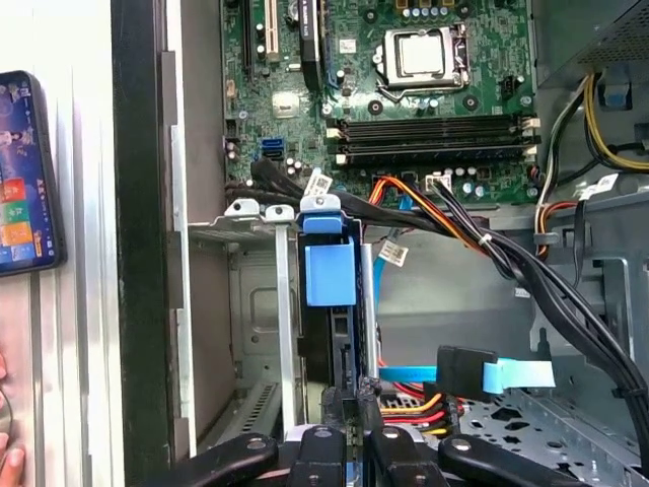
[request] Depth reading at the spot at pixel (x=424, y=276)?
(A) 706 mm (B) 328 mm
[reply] (B)
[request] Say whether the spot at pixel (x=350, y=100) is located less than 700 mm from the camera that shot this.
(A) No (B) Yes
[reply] (B)
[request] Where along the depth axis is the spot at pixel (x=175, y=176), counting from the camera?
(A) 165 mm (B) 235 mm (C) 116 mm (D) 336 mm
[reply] (A)
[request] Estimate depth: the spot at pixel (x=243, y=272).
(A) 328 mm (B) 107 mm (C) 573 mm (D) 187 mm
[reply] (A)
